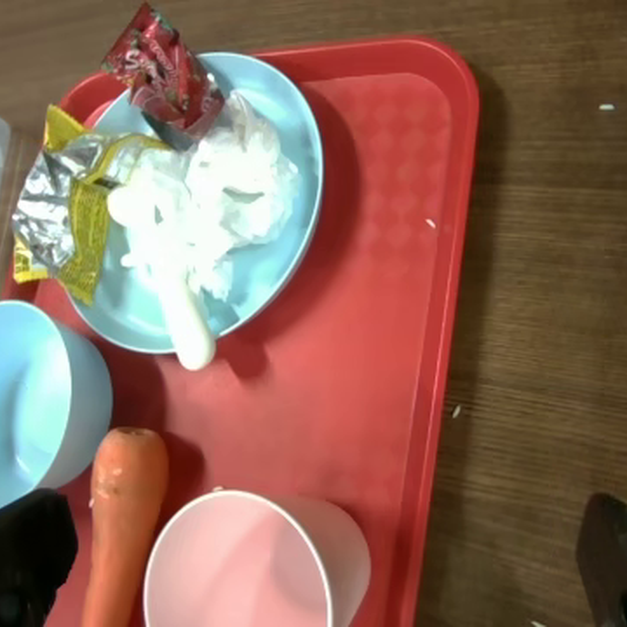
**Which half of the photo, left or right, would you crop off to get rid of the part of the glossy round plate at (122, 314)?**
left

**If the glossy round plate at (122, 314) had to be moved to sit on the centre marker, should it go left or right?**
right

